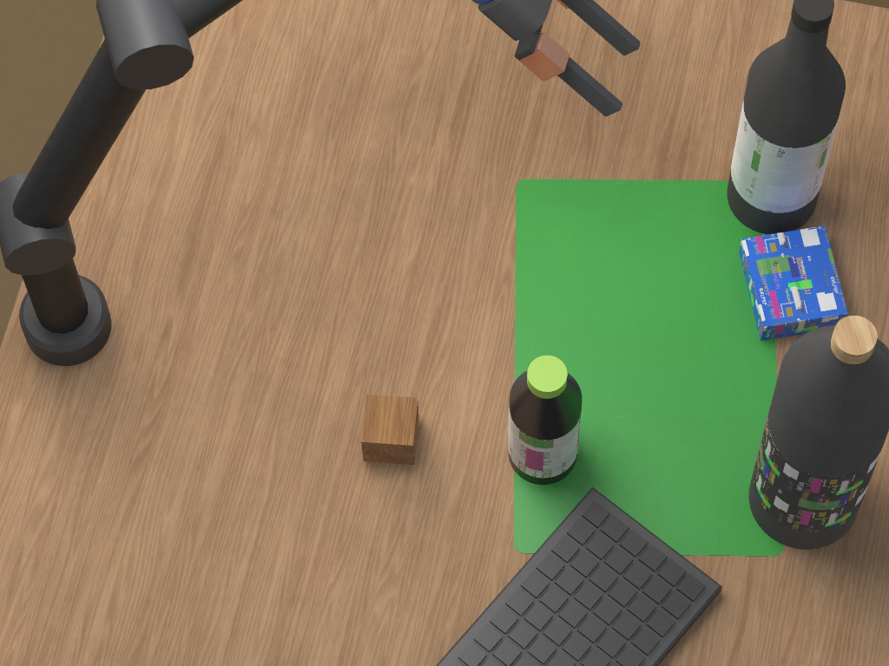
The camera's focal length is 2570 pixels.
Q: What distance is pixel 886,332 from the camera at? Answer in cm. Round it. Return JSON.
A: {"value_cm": 211}
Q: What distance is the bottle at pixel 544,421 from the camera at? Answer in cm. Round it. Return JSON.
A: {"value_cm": 195}
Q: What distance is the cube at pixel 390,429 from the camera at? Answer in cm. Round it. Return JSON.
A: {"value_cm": 204}
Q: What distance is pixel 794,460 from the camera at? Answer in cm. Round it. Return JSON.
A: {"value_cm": 188}
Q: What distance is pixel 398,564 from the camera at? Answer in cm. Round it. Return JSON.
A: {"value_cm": 203}
